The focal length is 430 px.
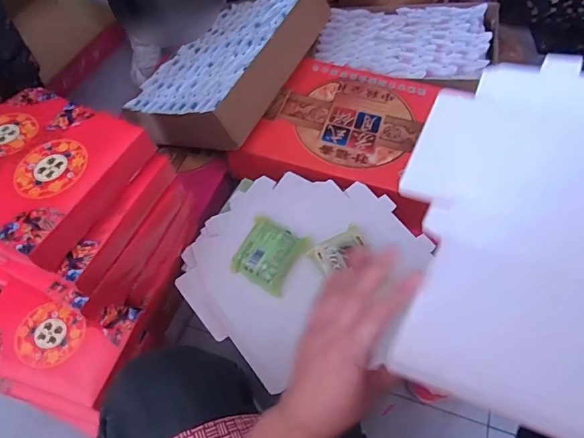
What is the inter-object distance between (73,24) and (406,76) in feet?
3.731

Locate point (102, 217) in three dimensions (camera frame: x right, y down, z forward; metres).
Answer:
(-0.228, -0.002, 0.517)

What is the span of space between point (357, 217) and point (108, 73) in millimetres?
1033

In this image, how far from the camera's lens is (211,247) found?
727 mm

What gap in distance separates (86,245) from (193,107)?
0.426 metres

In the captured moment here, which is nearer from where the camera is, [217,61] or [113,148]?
[113,148]

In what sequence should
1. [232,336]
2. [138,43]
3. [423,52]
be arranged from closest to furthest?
[232,336]
[423,52]
[138,43]

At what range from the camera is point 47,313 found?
1.907 ft

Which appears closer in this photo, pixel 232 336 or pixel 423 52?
pixel 232 336

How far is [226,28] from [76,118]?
616mm

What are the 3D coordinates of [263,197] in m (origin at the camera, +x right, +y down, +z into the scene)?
(-0.052, -0.040, 0.792)

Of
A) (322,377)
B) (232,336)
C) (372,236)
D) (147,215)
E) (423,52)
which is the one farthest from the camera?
(423,52)

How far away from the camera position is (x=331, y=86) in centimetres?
98.4

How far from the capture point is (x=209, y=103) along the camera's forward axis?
81.6cm

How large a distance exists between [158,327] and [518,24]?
136.4cm

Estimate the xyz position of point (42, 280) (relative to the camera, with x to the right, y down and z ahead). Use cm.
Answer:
(-30.6, 7.6, 52.7)

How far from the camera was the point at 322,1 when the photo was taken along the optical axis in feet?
3.366

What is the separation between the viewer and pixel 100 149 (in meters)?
0.513

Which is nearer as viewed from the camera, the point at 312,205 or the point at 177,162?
the point at 312,205

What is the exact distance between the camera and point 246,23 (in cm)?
100.2

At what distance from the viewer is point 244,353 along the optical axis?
0.635 metres

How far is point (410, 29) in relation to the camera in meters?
1.126

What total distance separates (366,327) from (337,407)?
62 mm
